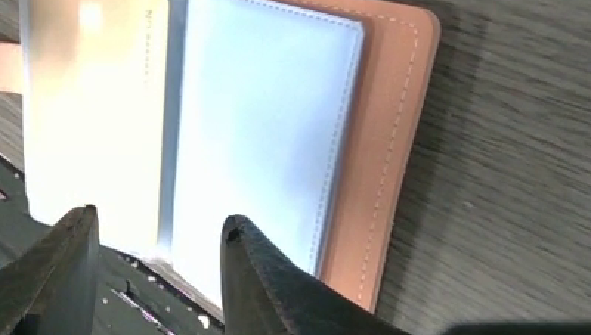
What's the depth of the surface at column 559, row 194 in this frame (inches)? Number only.
=> 6.0
Is the surface at column 531, row 6 nearer to the point the photo was taken from than the surface at column 21, row 303? Answer yes or no.
=> no
Depth estimate for the surface at column 582, row 37, please. Give it in inches. Number only.
=> 5.6
From the camera's point of view, is the surface at column 395, row 319 or the surface at column 265, row 322 farther away?
=> surface at column 395, row 319
How far is the surface at column 582, row 37 away from the surface at column 559, row 194 (inches)? Number only.
=> 1.3
how far away is the surface at column 222, row 18 from the camera in this shot
Give it in inches. Number only.
=> 6.7
how far away is the surface at column 222, row 18 from the surface at column 395, row 319
Give it in inches. Number only.
=> 3.7
